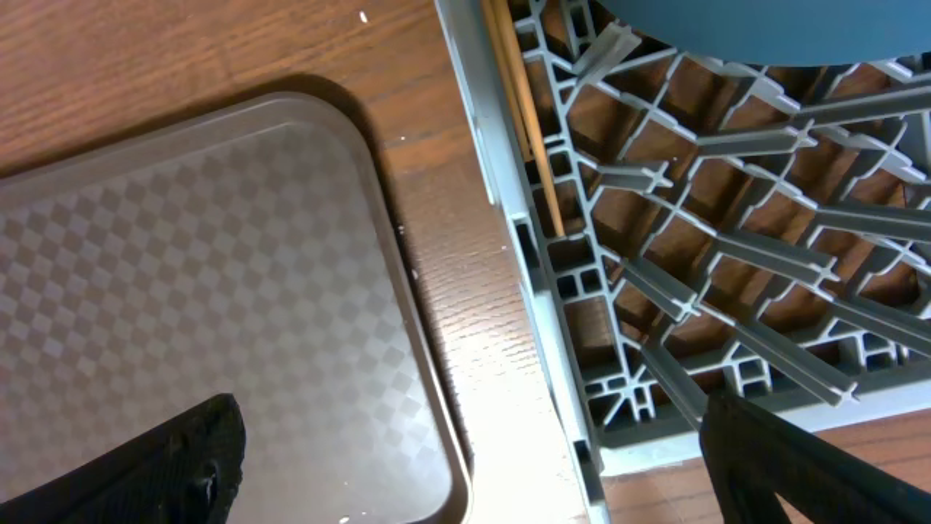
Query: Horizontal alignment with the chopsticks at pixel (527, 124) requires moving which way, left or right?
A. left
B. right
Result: B. right
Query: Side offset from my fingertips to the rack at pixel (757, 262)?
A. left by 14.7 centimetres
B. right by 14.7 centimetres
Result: B. right by 14.7 centimetres
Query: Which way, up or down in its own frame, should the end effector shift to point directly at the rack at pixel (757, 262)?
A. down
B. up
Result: A. down
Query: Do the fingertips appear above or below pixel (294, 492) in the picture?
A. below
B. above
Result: B. above
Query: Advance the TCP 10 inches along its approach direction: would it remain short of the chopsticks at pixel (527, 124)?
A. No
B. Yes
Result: A. No
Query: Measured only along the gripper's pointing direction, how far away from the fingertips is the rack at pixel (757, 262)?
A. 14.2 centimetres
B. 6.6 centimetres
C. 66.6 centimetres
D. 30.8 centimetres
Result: A. 14.2 centimetres
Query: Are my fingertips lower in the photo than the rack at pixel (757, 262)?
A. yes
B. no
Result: A. yes
